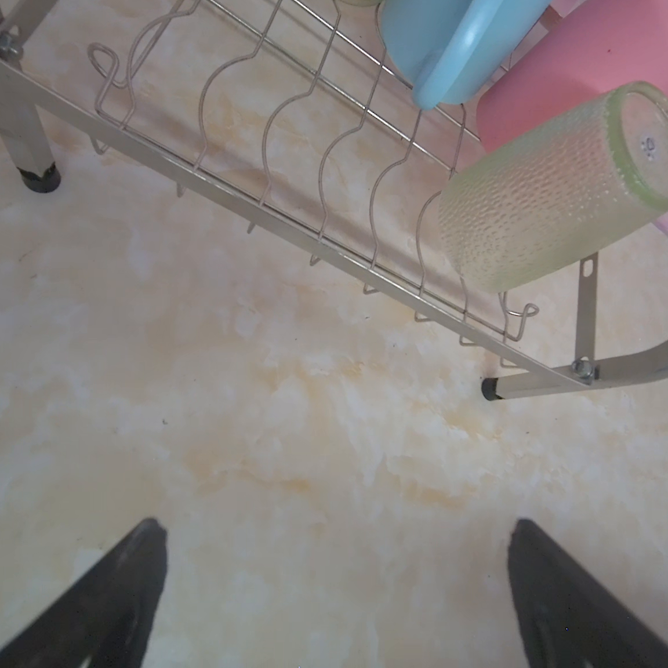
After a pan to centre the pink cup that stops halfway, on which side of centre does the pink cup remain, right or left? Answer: right
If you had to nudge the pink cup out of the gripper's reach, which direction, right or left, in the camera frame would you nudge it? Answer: right
